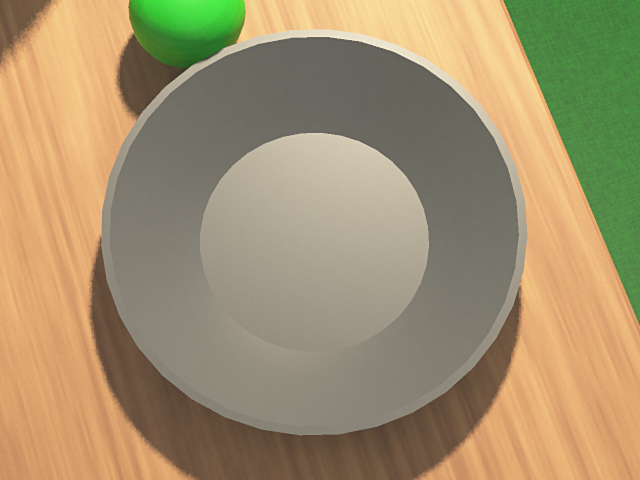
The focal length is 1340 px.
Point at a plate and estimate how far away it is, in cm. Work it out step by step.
Location: (314, 232)
Edge pixels: (102, 232), (526, 232)
Size in pixels = 526 - 102 = 424 px
Physical size ≈ 14.7 cm
Distance = focal length · physical size / size in pixels = 1340 · 14.7 / 424 = 46.5 cm
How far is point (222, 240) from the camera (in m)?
0.485
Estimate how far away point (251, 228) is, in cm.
48.6
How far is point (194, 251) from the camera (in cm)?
48.2
